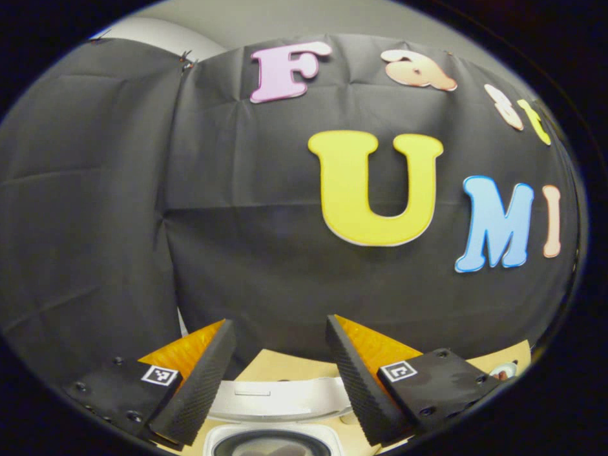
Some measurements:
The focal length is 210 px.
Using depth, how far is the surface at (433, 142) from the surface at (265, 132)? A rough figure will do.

around 0.51 meters

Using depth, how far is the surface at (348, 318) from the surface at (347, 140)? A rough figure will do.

around 0.59 meters

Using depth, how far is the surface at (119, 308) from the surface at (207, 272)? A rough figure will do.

around 0.37 meters

